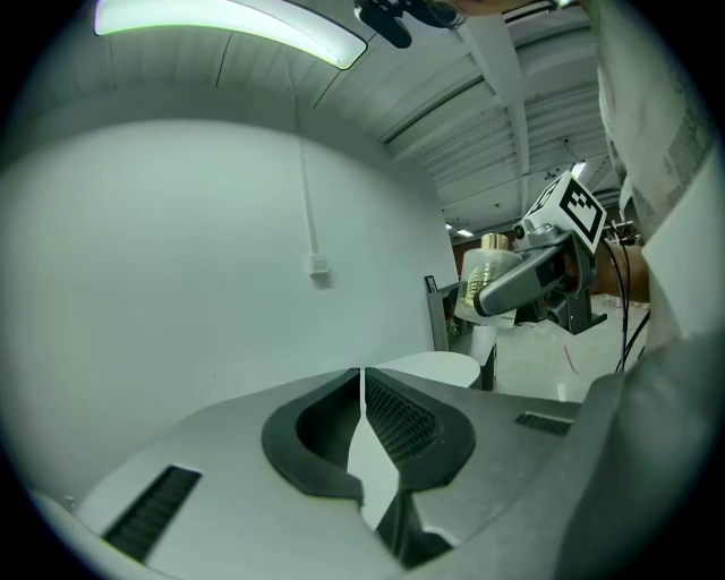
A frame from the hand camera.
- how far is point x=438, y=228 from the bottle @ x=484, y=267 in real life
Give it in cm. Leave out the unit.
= 195.4
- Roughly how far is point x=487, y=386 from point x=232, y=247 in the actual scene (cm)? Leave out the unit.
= 254.4
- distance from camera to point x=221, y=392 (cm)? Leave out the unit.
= 45.6
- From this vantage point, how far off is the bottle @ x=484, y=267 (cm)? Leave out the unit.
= 14.3
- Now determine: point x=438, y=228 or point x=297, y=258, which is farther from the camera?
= point x=438, y=228
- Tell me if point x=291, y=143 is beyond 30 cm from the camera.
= Yes.
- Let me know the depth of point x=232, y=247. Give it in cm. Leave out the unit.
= 55.0
